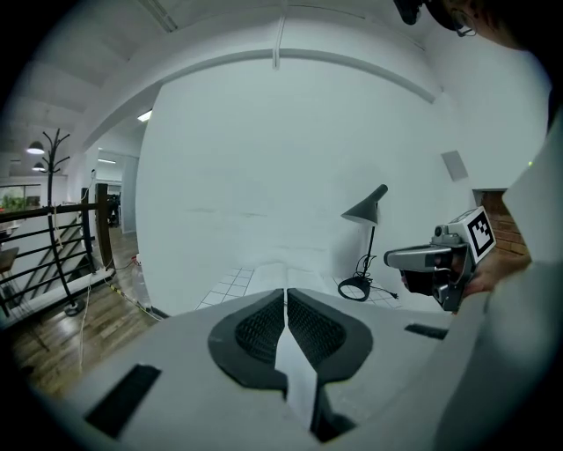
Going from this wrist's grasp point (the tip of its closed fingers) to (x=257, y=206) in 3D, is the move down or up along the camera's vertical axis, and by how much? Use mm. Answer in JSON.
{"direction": "up", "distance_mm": 145}

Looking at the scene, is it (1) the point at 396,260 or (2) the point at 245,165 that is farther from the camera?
(2) the point at 245,165

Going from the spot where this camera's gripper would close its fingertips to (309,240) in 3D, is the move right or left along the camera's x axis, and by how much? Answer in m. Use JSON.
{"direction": "right", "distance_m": 0.131}

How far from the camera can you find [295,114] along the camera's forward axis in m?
0.58

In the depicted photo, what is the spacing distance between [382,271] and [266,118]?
110.4 centimetres

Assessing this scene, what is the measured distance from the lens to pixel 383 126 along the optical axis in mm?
556

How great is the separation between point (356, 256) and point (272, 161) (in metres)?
0.68

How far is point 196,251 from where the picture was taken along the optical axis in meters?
0.72

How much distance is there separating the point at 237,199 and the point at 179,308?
1.01 m

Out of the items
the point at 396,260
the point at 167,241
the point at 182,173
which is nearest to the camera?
the point at 396,260

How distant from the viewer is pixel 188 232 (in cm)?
71.2

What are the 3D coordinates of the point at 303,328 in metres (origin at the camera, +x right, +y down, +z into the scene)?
(0.015, 0.074, 0.081)

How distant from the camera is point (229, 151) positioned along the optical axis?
636 mm

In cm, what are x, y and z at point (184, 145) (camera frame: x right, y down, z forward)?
(-61.1, -49.1, 64.5)

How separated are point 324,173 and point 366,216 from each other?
0.32m

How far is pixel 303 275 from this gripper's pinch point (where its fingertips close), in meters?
0.58

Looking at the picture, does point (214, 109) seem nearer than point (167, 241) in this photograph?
Yes

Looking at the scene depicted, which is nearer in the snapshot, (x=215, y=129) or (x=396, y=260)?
(x=396, y=260)

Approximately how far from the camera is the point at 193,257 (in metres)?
0.73

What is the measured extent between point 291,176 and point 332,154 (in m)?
0.24

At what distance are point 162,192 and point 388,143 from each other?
1436 millimetres

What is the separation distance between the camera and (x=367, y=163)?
600 mm

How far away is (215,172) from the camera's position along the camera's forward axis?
656 millimetres

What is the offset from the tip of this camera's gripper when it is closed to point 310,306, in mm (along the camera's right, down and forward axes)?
(11, 0, -33)

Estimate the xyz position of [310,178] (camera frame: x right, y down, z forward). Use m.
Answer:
(0.142, -0.229, 0.631)

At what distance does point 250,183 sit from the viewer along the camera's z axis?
65.3 centimetres

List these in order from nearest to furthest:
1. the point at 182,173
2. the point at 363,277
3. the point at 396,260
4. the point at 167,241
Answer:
the point at 396,260 < the point at 363,277 < the point at 182,173 < the point at 167,241
